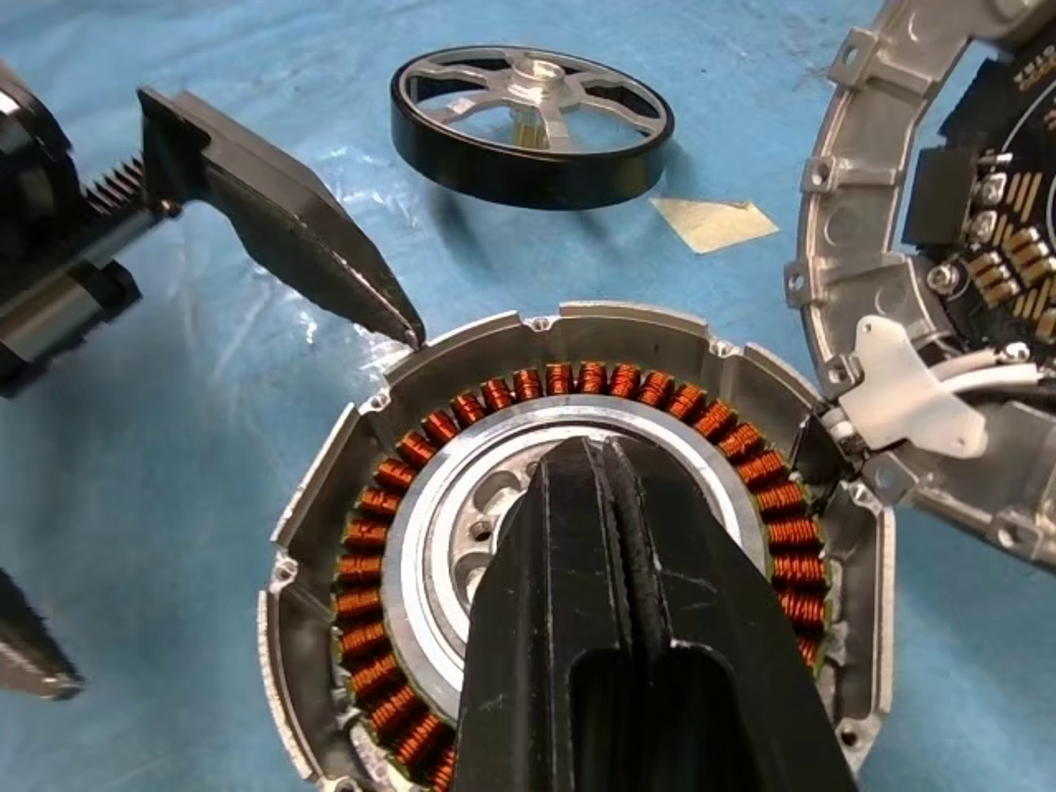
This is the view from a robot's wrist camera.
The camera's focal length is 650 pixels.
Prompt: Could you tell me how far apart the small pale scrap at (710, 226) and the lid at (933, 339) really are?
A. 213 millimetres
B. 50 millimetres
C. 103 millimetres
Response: C

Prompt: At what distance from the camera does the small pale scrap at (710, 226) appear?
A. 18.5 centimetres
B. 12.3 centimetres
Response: A

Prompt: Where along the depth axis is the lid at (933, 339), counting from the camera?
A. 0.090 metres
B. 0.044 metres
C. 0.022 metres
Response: A

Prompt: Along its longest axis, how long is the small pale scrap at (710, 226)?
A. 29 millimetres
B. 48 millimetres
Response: A

